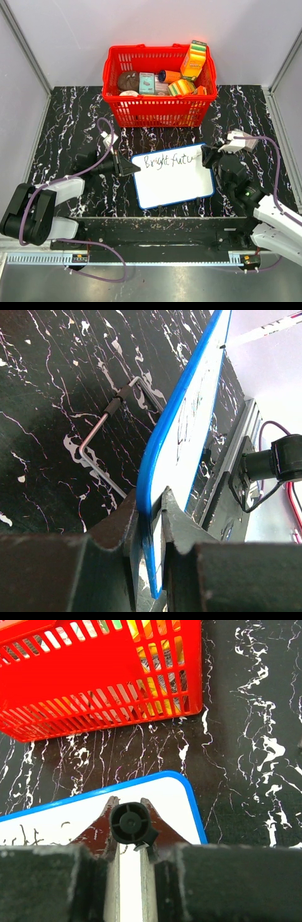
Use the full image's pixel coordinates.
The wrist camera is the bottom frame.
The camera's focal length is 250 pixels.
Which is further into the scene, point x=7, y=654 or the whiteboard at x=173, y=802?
Point x=7, y=654.
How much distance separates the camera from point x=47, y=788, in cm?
43.8 centimetres.
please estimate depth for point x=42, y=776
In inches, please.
17.9 inches.
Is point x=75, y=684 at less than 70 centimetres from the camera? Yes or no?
Yes.
